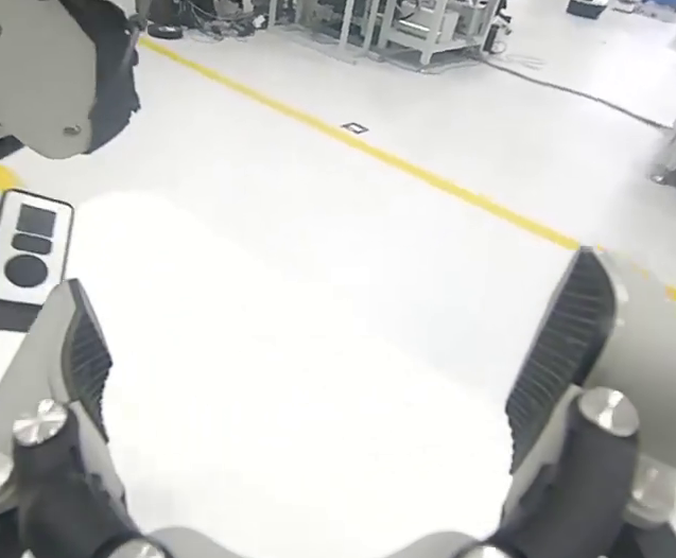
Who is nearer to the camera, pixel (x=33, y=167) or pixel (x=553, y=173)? Going with pixel (x=33, y=167).
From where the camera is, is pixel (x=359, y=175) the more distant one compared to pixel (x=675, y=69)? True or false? false
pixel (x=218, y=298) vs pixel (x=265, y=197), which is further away Pixel (x=265, y=197) is farther.
